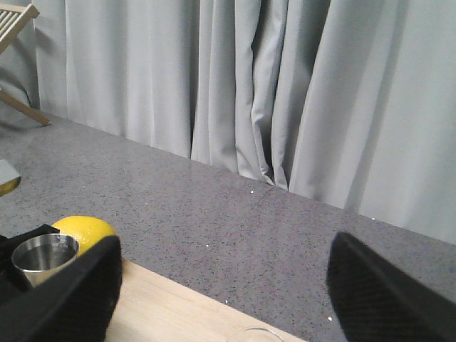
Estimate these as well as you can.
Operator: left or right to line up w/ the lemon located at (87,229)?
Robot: left
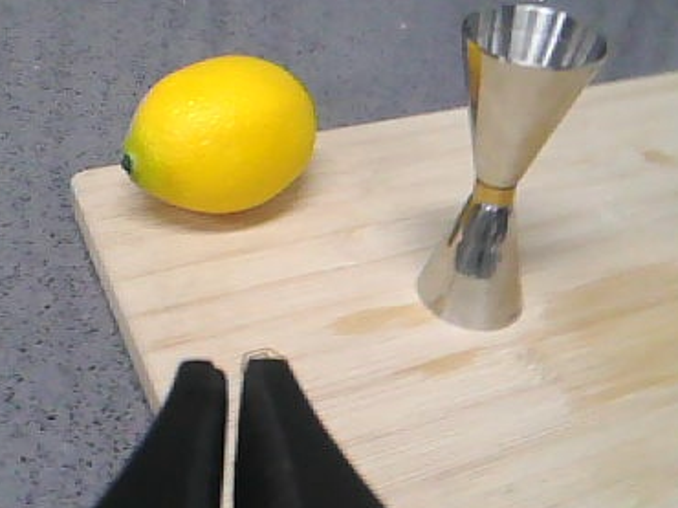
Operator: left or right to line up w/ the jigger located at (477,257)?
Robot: right
